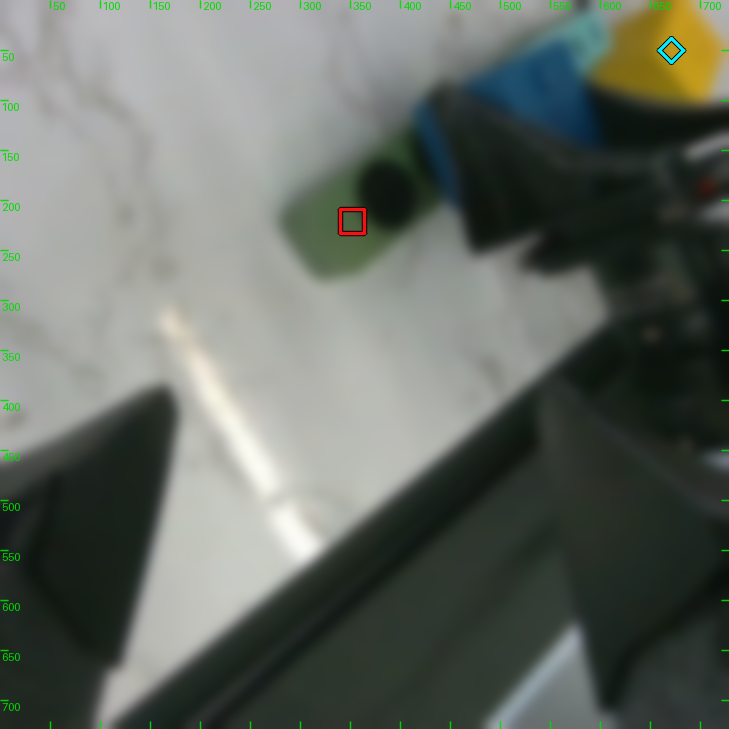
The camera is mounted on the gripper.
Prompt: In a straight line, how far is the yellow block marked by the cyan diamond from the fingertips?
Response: 401 mm

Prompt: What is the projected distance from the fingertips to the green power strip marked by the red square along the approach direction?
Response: 173 mm

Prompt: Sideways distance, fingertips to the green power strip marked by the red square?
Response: left: 3 mm

